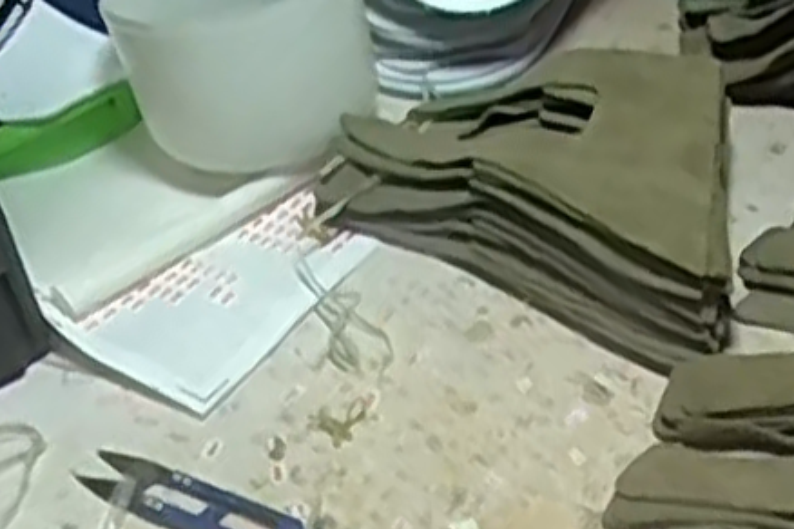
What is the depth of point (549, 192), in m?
0.533
